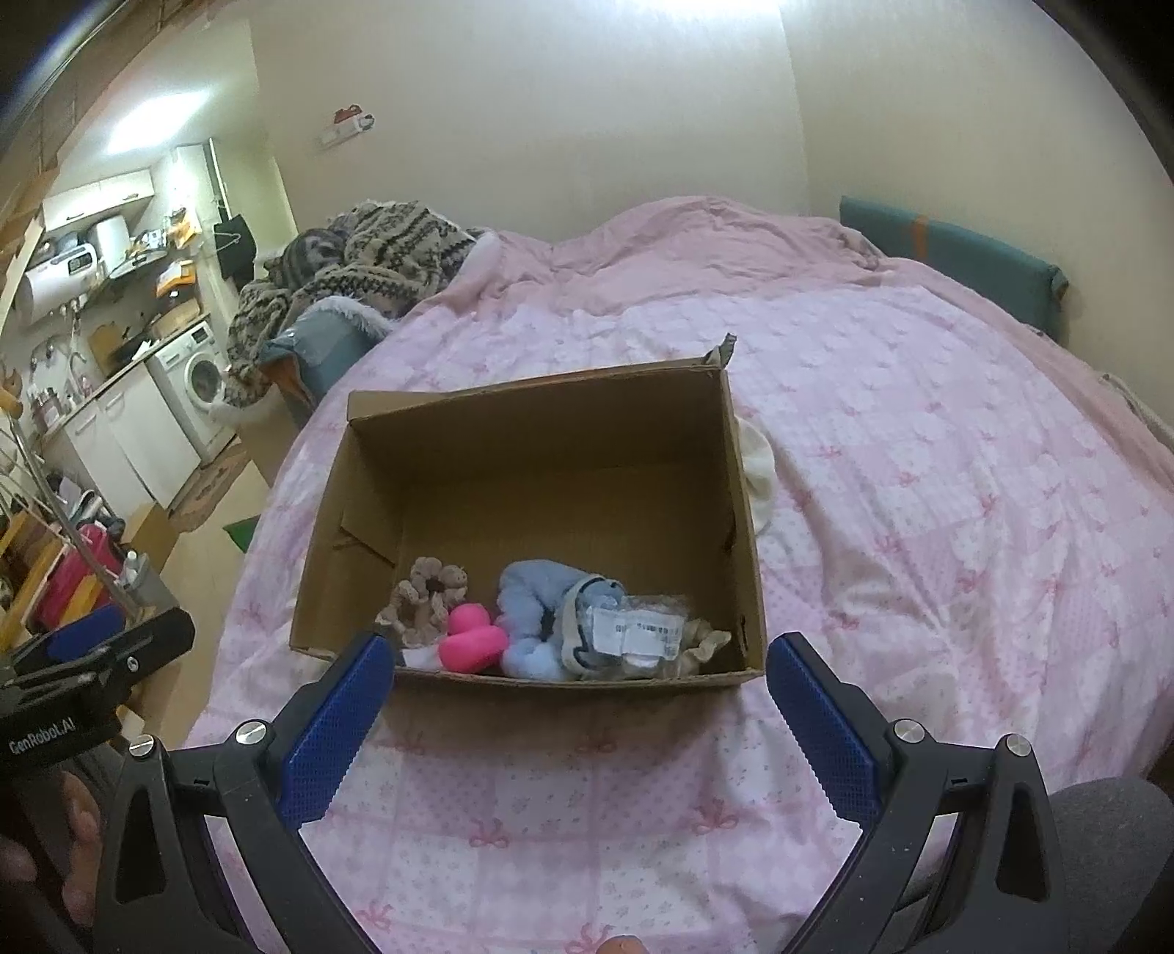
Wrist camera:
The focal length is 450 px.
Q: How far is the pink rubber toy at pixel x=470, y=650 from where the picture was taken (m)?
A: 0.263 m
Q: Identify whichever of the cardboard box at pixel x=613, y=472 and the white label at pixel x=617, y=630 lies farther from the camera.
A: the cardboard box
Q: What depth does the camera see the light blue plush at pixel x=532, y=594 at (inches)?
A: 11.9 in
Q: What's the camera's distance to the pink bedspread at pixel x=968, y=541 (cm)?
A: 27.9 cm
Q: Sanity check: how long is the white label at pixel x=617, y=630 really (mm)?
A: 53 mm
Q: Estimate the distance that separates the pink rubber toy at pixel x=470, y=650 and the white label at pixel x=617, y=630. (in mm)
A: 91 mm
